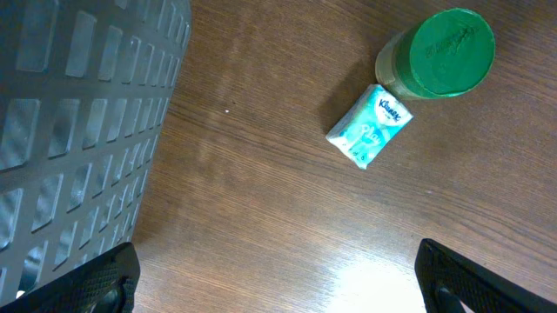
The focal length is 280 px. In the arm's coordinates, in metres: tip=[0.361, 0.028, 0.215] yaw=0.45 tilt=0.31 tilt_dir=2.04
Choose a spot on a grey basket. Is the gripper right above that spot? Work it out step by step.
Grey basket: pixel (91, 53)
Going straight down, the gripper lands at: (280, 157)
Offset right in the picture ≈ -0.081 m
Offset up in the picture ≈ 0.074 m
Picture right, in the arm's axes = (cos(yaw), sin(yaw)) = (cos(0.45), sin(0.45)) = (0.900, 0.435)
Picture up, in the arm's axes = (-sin(yaw), cos(yaw)) = (-0.435, 0.900)
Move = offset right * picture right + offset up * picture up = -0.081 * (0.900, 0.435) + 0.074 * (-0.435, 0.900) = (-0.105, 0.031) m
Goal = tip + move = (0.361, 0.028) + (-0.105, 0.031) = (0.256, 0.059) m
Length of the move = sqrt((-0.105)^2 + 0.031^2) = 0.109 m
Lined up (within 0.02 m)? 0.109 >= 0.02, so no
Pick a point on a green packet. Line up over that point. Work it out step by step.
Green packet: pixel (378, 116)
Going straight down, the gripper lands at: (280, 157)
Offset right in the picture ≈ 0.096 m
Offset up in the picture ≈ 0.046 m
Picture right, in the arm's axes = (cos(yaw), sin(yaw)) = (cos(0.45), sin(0.45)) = (0.900, 0.435)
Picture up, in the arm's axes = (-sin(yaw), cos(yaw)) = (-0.435, 0.900)
Move = offset right * picture right + offset up * picture up = 0.096 * (0.900, 0.435) + 0.046 * (-0.435, 0.900) = (0.066, 0.083) m
Goal = tip + move = (0.361, 0.028) + (0.066, 0.083) = (0.427, 0.111) m
Length of the move = sqrt(0.066^2 + 0.083^2) = 0.106 m
Lined up before moving (within 0.02 m)? 0.106 >= 0.02, so no
